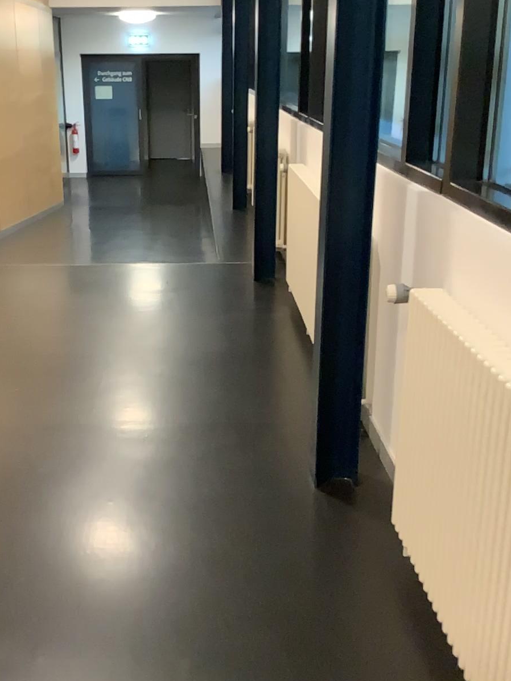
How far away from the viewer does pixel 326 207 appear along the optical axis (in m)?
3.06

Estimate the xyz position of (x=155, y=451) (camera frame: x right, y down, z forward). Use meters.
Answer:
(-0.39, 0.43, 3.48)

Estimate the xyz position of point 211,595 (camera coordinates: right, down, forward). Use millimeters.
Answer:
(-126, 728, 2549)

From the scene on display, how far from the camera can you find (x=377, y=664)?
2260mm

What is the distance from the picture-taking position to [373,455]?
11.0 feet

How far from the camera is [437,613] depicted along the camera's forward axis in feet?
7.65

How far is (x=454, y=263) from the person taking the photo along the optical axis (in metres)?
2.55

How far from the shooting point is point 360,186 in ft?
9.82

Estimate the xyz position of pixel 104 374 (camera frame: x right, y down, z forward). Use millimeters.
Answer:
(-730, 164, 4330)

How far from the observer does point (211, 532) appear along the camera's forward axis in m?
2.90

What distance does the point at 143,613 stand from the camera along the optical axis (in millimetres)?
2462

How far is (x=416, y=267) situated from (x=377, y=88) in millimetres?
654

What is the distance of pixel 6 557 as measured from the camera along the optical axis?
2713 mm
